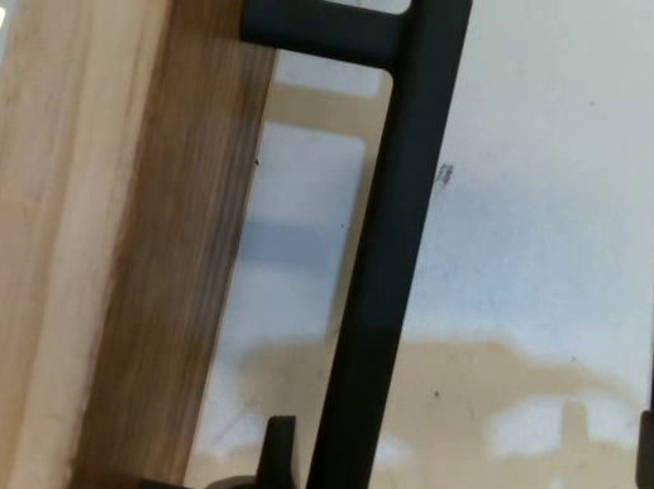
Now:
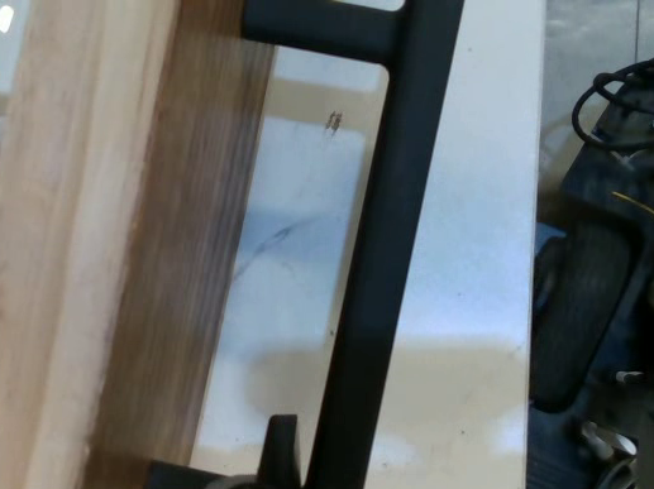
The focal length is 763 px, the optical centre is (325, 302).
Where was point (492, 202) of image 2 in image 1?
[612, 260]
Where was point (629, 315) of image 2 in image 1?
out of view
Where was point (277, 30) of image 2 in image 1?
moved
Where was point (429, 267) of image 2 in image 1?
[543, 325]
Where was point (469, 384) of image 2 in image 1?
[584, 450]
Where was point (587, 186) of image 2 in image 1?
hidden
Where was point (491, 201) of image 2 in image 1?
[611, 259]
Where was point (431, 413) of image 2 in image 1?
[543, 479]
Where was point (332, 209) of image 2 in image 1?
[442, 260]
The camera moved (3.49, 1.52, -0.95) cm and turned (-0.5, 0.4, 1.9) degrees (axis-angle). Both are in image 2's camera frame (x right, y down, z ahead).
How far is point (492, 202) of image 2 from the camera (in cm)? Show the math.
In image 1: (612, 260)
Lens distortion: small
Without the rotation = (612, 260) rotated by (0.5, -0.4, -1.9) degrees = (604, 244)
Disparity in x = 604 - 492 = 112 px
Pixels from centre = 604 - 325 = 279 px
Depth = (focal length × move right - pixels from centre × move ahead) / disparity = (763 × 3.49 - 279 × (-0.95)) / 112 = (2662.87 - (-265.05)) / 112 = 2927.92 / 112 = 26.1 cm
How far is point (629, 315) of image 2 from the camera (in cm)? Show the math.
In image 1: out of view, so can't triangulate
Estimated depth ≈ 66.3 cm
